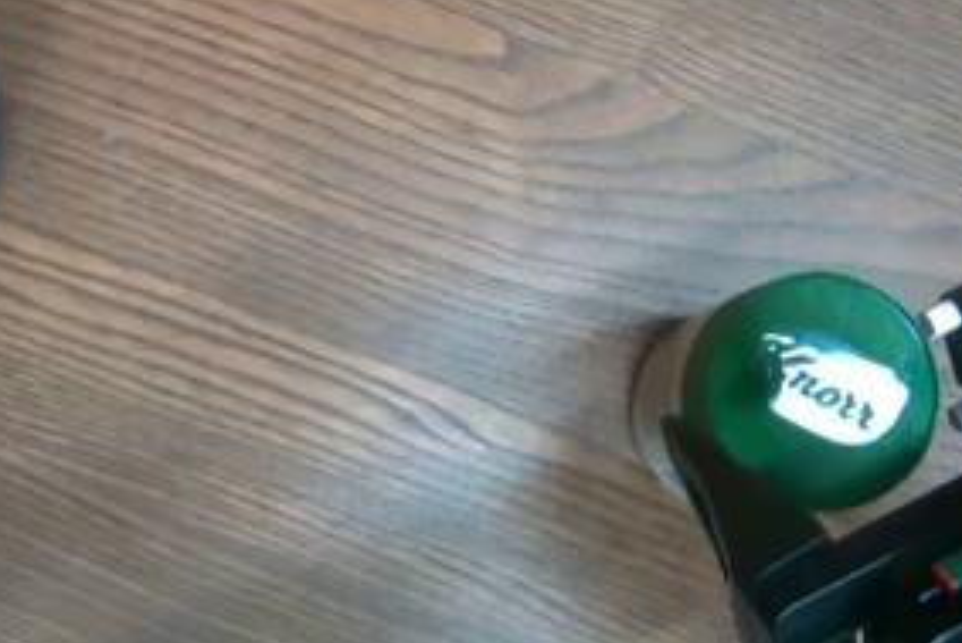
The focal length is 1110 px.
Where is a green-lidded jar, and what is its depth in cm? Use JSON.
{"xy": [797, 372], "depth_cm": 29.3}
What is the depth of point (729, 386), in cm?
29.3
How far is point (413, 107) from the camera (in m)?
0.379
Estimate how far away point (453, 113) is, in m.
0.381
